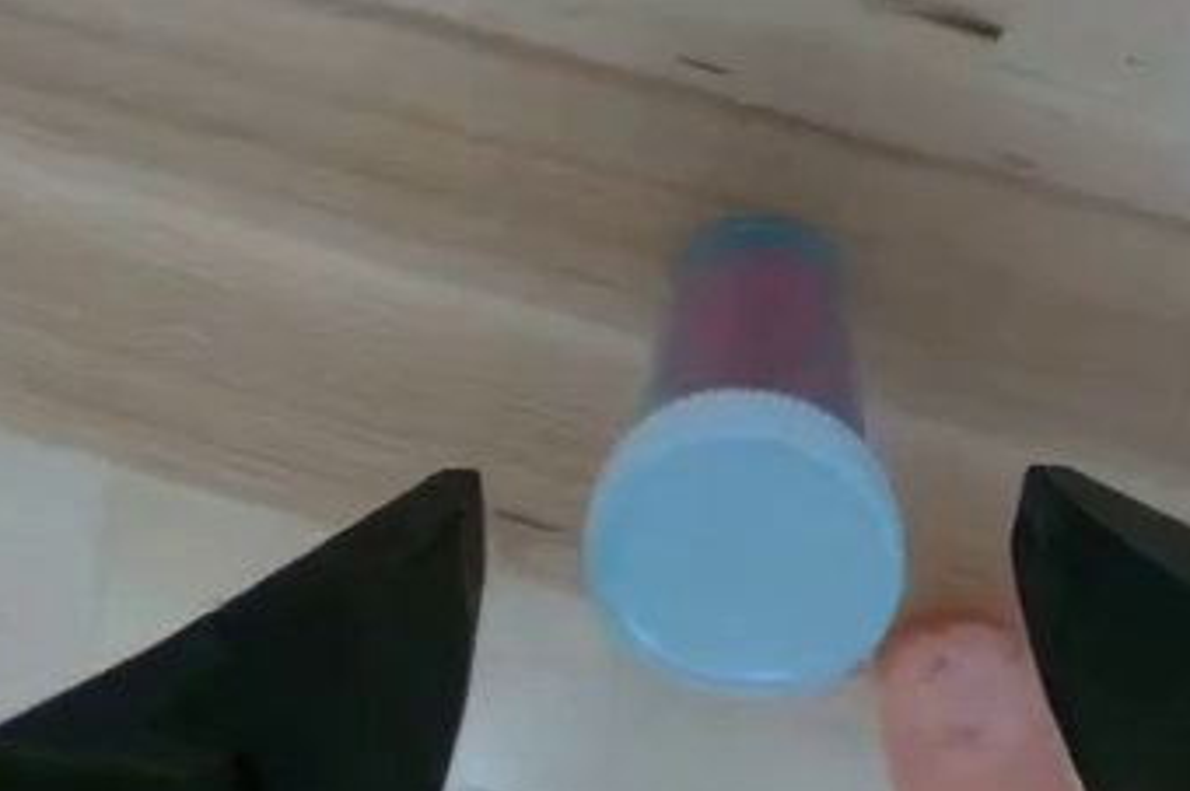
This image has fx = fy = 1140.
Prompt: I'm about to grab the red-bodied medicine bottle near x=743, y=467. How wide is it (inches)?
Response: 0.9 inches

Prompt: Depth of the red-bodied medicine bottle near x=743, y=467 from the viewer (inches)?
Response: 3.8 inches

